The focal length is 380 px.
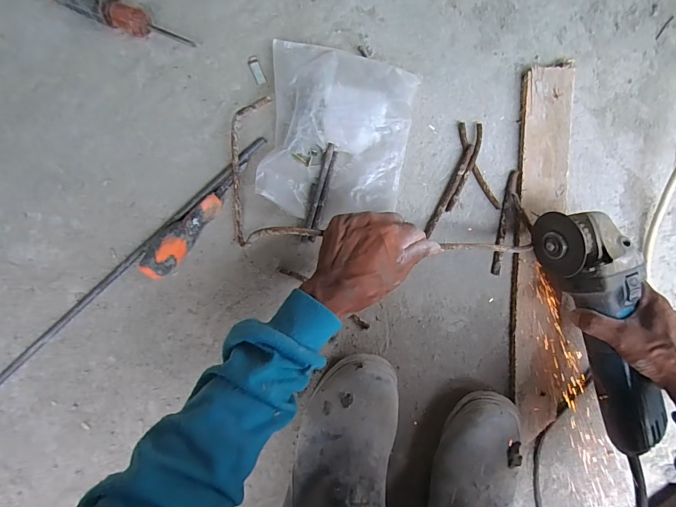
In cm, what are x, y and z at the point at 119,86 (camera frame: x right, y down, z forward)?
(-24.4, -18.9, 46.1)

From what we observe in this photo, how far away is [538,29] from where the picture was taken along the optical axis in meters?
0.453

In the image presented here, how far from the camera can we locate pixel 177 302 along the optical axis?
1.552 feet

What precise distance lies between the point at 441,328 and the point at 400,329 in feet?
0.170

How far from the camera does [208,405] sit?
290 mm

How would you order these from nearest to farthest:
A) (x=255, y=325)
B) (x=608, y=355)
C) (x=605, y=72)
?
(x=255, y=325) < (x=608, y=355) < (x=605, y=72)

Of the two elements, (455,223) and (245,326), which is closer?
(245,326)

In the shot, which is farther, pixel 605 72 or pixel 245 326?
pixel 605 72

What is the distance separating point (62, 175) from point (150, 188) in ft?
0.309

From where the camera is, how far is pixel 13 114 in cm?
46.3

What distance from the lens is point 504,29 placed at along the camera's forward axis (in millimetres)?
453

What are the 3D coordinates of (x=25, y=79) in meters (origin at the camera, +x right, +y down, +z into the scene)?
(-0.343, -0.193, 0.461)

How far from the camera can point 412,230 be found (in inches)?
14.26

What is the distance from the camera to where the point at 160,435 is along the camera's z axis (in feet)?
0.919

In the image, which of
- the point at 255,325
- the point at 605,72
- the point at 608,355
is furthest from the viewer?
the point at 605,72

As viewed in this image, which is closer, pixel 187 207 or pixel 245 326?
pixel 245 326

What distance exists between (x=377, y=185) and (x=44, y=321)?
412mm

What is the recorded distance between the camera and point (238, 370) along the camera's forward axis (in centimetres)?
30.1

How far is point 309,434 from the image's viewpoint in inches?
17.38

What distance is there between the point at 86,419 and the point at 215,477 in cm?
29.1

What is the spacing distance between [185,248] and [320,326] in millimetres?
209

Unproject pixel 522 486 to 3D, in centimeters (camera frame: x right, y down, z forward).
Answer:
(23.9, 30.1, 47.5)

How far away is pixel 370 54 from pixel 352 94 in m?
0.060
